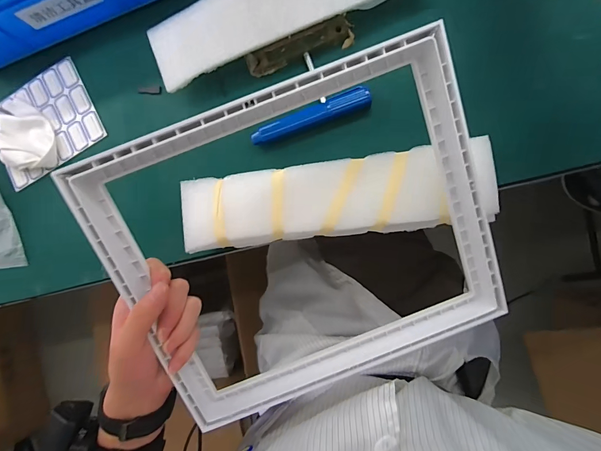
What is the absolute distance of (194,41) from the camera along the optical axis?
1.251 feet

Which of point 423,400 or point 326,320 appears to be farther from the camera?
point 326,320

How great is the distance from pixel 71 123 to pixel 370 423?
506 mm

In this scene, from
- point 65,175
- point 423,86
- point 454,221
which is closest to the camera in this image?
point 65,175

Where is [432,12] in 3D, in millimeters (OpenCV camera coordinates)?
(155, -250, 389)

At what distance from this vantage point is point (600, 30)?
0.342 m

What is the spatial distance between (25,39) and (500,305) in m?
0.644

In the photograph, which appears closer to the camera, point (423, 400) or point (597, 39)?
point (423, 400)

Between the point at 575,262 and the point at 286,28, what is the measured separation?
1.005 m

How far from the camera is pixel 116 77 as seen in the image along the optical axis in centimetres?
43.4

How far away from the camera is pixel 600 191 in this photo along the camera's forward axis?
691mm

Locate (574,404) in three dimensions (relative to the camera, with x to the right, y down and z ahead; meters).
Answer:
(0.604, 0.395, 0.730)

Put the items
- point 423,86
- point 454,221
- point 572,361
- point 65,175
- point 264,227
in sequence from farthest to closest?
1. point 572,361
2. point 264,227
3. point 454,221
4. point 423,86
5. point 65,175

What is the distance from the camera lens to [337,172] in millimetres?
347

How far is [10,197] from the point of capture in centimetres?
43.8

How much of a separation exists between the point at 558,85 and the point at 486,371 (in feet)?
1.245

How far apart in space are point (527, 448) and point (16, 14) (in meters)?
0.660

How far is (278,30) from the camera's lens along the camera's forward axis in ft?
1.202

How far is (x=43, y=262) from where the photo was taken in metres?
0.444

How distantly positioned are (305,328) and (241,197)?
0.246 meters

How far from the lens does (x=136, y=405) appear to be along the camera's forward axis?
0.311m

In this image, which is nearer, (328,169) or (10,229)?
(328,169)

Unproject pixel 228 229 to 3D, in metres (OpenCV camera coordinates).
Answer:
(-0.077, 0.004, 0.357)
